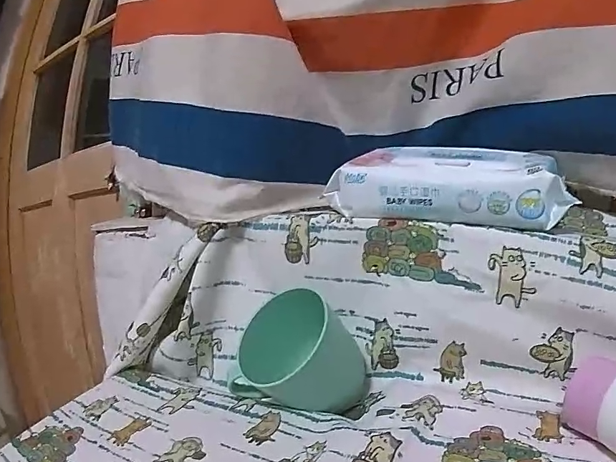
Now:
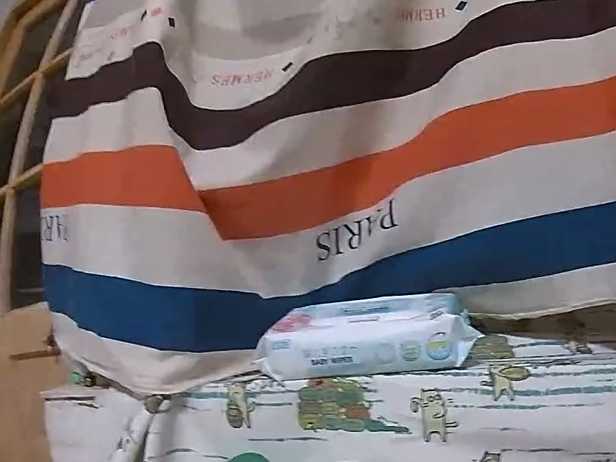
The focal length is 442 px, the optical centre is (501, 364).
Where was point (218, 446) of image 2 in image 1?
[270, 281]
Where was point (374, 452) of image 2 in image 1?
[438, 306]
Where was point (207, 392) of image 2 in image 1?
[267, 224]
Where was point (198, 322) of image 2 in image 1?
[268, 151]
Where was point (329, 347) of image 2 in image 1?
[409, 186]
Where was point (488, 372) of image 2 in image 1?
[579, 243]
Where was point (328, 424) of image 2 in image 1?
[394, 269]
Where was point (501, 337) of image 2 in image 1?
[595, 213]
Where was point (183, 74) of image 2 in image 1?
out of view
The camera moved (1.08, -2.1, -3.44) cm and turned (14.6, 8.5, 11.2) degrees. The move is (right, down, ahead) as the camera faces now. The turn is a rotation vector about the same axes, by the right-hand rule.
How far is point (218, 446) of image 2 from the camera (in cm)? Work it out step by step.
In image 1: (270, 281)
Lens distortion: too large to triangulate
Estimated depth: about 37.6 cm
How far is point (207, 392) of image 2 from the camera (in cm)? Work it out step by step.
In image 1: (267, 224)
Lens distortion: too large to triangulate
Estimated depth: about 36.9 cm
